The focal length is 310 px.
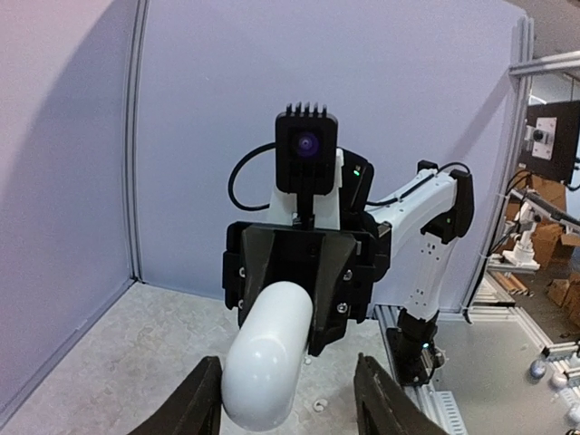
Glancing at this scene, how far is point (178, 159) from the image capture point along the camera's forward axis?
0.777 meters

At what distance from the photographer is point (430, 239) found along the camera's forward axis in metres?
0.503

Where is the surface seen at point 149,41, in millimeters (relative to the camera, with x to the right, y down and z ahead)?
(-370, -463, 687)

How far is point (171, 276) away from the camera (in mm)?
884

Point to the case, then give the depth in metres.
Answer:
(269, 358), 0.086 metres

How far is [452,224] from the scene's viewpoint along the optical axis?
1.488ft

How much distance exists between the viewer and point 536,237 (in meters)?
2.945

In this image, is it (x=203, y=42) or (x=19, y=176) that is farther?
(x=203, y=42)

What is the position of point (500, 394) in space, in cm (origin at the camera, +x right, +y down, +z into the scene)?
(48.6, 41.4, 50.2)

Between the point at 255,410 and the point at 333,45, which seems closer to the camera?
the point at 255,410

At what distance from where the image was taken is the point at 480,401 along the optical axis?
1.619ft

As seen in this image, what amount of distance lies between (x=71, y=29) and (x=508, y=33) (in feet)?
3.456

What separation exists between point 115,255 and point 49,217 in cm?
29.3

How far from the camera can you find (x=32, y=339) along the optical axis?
1.441ft

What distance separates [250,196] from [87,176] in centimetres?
41.3

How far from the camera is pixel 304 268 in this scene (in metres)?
0.199

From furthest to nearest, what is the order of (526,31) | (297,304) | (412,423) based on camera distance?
(526,31), (297,304), (412,423)

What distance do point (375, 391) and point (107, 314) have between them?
0.783 metres
